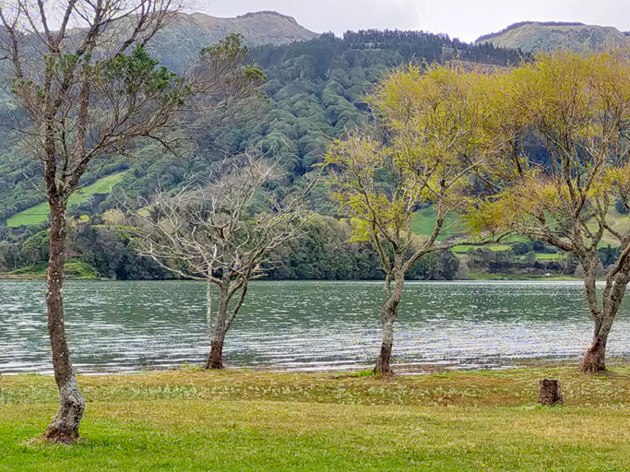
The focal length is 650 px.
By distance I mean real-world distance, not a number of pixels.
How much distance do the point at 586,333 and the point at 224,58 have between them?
2455 inches

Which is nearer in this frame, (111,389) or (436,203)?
(111,389)

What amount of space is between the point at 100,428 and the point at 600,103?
86.3ft

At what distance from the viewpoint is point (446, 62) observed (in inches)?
1287

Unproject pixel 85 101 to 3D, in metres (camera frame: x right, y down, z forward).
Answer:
(-4.79, -2.80, 13.61)

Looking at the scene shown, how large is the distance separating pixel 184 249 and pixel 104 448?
78.0ft

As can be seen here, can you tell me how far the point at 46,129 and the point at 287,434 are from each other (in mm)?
8662

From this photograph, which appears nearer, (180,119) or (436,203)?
(180,119)

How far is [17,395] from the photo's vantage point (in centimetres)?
2326

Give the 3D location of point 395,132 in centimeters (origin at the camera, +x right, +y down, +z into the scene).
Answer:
(392, -507, 3204)

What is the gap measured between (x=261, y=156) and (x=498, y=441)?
96.2ft

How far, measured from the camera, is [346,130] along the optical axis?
34.5 meters

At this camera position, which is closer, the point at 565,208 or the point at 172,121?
the point at 172,121

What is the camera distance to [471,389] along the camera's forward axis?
27.5 m

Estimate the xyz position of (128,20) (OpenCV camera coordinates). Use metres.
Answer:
(-4.22, -4.88, 14.81)

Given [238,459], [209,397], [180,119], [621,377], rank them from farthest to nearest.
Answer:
[621,377] → [209,397] → [180,119] → [238,459]

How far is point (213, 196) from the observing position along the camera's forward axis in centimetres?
3707

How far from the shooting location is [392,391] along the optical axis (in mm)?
26796

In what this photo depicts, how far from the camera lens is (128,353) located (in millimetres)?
47876

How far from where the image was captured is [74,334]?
59893 millimetres

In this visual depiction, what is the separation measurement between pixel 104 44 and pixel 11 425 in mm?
9051

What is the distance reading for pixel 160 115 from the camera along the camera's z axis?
14.1 meters

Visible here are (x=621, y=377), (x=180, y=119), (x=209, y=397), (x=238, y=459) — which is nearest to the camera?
(x=238, y=459)
